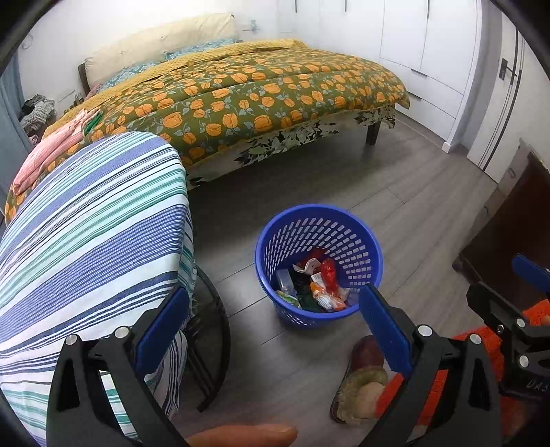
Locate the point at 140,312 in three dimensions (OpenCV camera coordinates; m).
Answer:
(-0.098, 0.059, 0.124)

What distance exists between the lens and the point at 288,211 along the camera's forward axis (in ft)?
1.467

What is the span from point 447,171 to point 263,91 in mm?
1242

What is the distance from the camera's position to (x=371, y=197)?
0.825 metres

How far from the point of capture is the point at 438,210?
30.63 inches

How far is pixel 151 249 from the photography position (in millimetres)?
157

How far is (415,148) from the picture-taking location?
43.51 inches

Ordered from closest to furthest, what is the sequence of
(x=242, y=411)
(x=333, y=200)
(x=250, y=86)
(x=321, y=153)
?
(x=242, y=411) → (x=250, y=86) → (x=333, y=200) → (x=321, y=153)

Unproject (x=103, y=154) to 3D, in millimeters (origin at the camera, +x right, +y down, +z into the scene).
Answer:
(-335, -150, 291)

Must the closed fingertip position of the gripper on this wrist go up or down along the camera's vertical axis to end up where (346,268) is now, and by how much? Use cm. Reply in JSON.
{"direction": "down", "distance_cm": 6.3}

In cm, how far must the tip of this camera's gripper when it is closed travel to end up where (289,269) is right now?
46.8

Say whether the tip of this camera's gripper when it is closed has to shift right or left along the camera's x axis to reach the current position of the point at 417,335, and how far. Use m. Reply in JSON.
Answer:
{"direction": "right", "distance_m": 0.057}

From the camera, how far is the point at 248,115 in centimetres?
49.0

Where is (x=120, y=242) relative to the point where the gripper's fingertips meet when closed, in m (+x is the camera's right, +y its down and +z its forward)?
(-0.147, -0.024, 0.032)

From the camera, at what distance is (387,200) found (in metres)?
0.812

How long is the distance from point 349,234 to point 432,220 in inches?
23.58

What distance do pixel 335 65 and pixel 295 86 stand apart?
310 millimetres

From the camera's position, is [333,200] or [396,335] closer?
[396,335]

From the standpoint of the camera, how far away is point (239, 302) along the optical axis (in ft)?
1.926

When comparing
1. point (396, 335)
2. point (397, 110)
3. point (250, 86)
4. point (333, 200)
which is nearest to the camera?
point (396, 335)

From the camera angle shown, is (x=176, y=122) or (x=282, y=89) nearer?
(x=176, y=122)

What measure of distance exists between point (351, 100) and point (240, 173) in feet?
1.865

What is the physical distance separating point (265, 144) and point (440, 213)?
2.793ft

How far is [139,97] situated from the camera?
0.487 metres

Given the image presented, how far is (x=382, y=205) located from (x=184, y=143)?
76.1 cm

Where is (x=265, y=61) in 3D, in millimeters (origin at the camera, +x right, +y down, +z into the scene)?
(-34, -694, 660)

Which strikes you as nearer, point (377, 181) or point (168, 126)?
point (168, 126)
